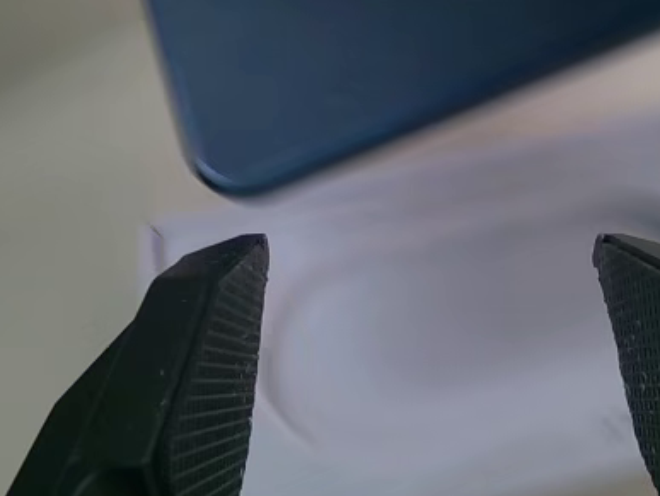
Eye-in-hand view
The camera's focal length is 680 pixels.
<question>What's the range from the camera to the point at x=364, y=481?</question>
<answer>It's roughly 16 centimeters from the lens.</answer>
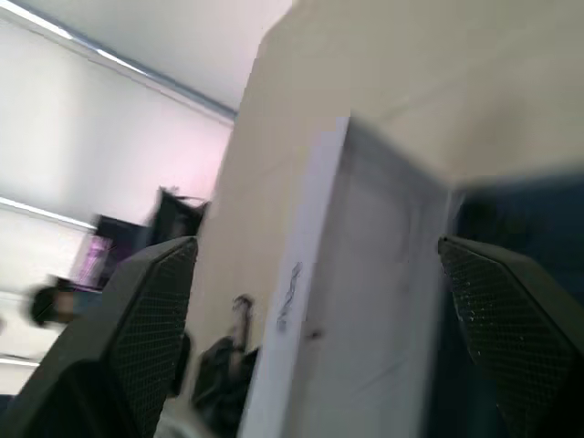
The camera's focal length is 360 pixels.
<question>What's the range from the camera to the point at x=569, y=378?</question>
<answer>It's roughly 6 centimeters from the lens.</answer>
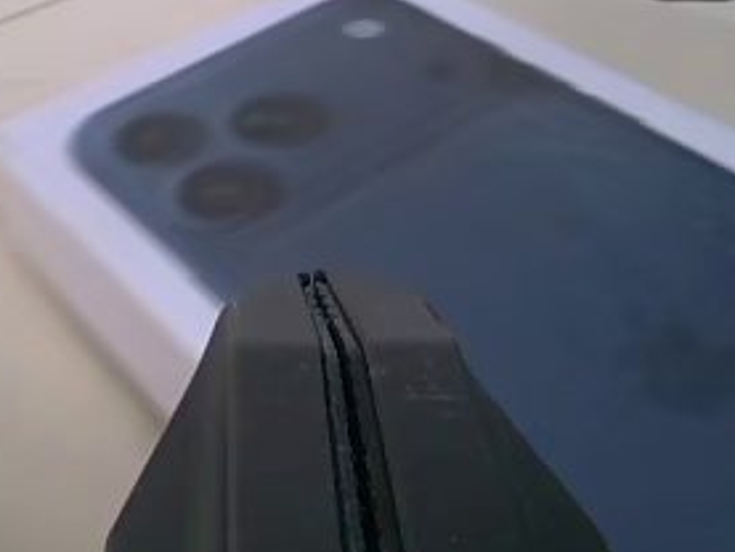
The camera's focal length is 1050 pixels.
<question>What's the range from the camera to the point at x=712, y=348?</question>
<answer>It's roughly 16 centimeters from the lens.</answer>
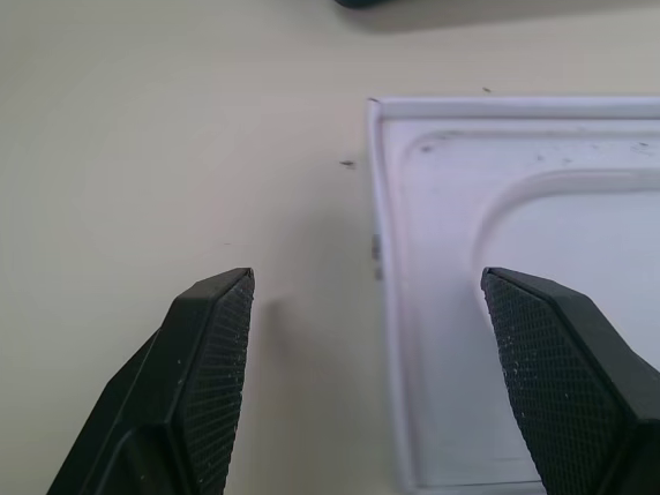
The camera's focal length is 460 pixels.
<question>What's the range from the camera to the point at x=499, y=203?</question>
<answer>It's roughly 12 centimeters from the lens.</answer>
